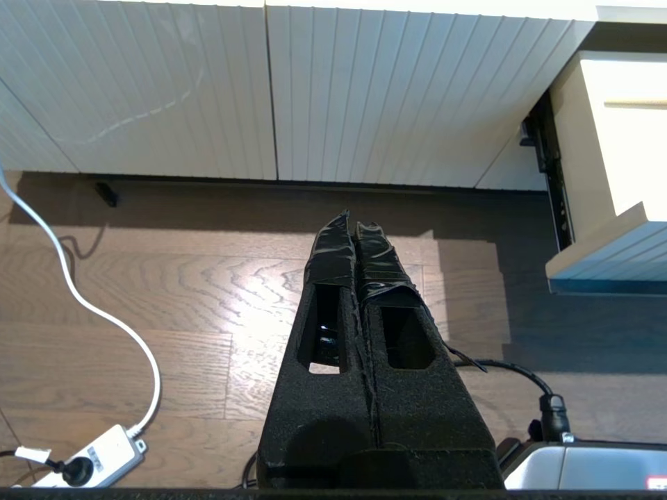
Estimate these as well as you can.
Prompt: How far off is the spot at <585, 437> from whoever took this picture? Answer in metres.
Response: 0.71 metres

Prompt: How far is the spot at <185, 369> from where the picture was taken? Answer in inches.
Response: 28 inches

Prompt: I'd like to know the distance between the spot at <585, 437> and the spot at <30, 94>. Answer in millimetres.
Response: 899 millimetres

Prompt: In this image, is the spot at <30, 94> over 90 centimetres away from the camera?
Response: No

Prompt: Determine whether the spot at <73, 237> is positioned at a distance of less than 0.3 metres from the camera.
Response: No

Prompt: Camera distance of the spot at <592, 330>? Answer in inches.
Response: 31 inches

